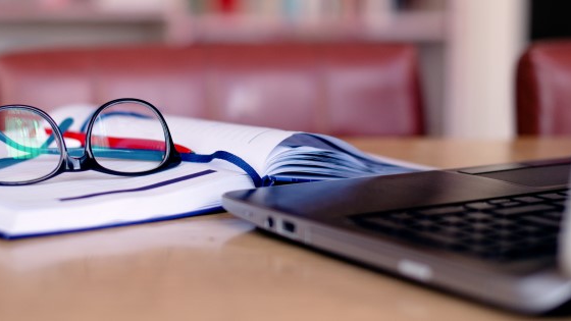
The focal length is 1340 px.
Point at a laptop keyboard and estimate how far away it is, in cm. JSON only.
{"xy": [480, 226], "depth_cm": 63.5}
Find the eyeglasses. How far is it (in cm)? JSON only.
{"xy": [91, 149], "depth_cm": 79.7}
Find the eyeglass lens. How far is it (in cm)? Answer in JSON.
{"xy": [15, 146], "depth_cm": 84.7}
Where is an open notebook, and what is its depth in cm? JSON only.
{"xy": [100, 189], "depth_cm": 75.5}
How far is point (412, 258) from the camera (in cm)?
60.1
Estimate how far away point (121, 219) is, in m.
0.717
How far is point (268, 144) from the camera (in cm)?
80.6
